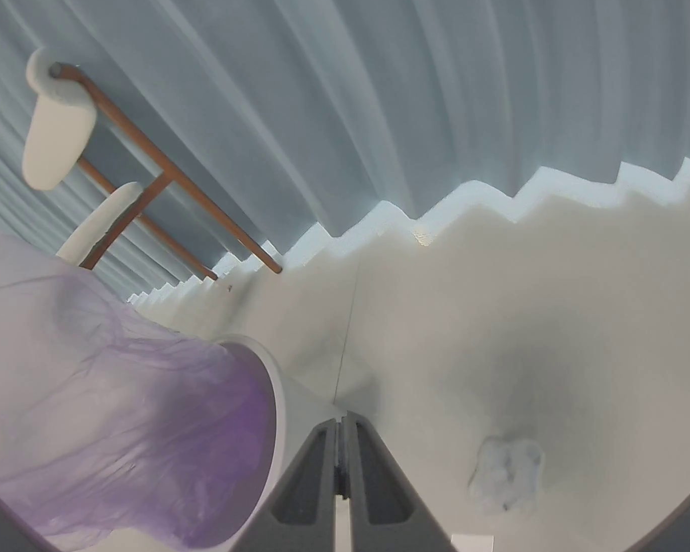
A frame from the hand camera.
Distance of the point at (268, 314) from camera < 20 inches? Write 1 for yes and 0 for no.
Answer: 0
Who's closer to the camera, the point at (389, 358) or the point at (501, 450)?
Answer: the point at (501, 450)
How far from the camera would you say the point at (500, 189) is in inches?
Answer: 19.6 inches
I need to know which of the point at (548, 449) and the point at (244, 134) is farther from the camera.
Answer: the point at (244, 134)
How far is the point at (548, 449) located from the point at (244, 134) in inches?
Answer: 31.0 inches
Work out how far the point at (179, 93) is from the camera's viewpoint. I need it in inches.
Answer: 16.4 inches
